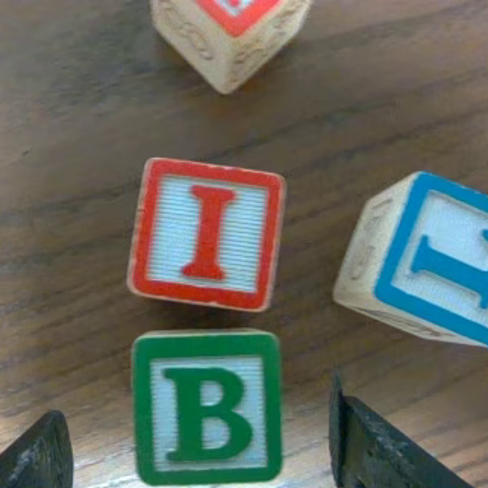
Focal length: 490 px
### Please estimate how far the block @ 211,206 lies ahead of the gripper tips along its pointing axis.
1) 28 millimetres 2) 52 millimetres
1

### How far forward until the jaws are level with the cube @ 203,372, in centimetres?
1.1 centimetres

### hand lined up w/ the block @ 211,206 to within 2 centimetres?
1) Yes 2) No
2

